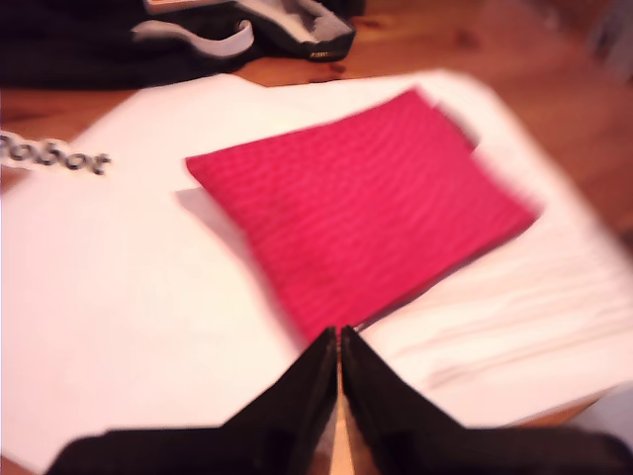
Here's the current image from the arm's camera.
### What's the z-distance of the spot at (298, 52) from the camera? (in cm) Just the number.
40.8

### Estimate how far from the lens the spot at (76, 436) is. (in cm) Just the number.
18.8

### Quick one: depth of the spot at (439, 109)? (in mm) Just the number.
344

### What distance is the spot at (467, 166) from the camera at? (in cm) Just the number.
31.2

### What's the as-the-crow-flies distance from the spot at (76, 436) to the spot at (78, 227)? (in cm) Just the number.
11.7

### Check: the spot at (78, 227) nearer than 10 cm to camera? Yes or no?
No.

